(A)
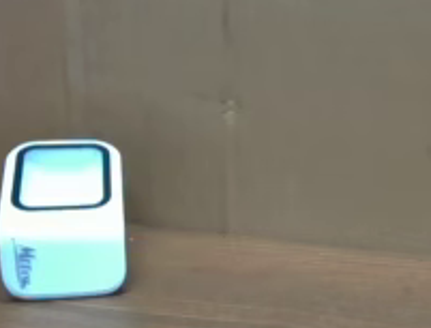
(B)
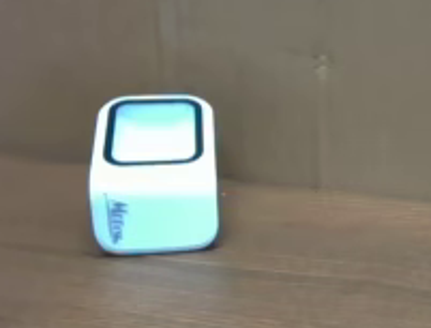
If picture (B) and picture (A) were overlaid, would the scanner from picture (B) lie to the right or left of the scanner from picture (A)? right
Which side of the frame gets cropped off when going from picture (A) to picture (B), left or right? right
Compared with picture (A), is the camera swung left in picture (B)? yes
